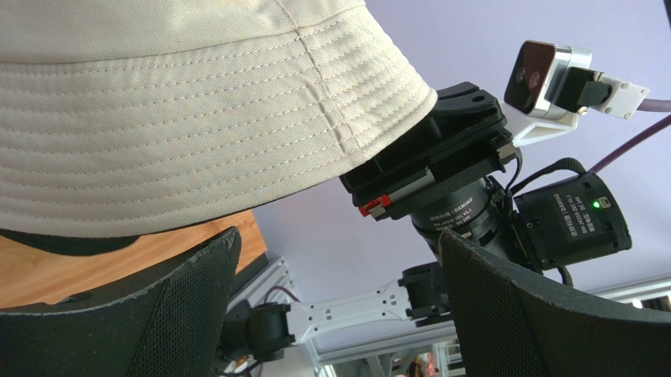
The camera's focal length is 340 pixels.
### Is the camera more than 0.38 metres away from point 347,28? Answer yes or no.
no

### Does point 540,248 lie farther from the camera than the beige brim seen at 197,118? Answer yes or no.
yes

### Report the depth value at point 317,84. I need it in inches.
5.9 inches

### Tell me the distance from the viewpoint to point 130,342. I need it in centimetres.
7.2 centimetres

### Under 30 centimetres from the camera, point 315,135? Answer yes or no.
yes

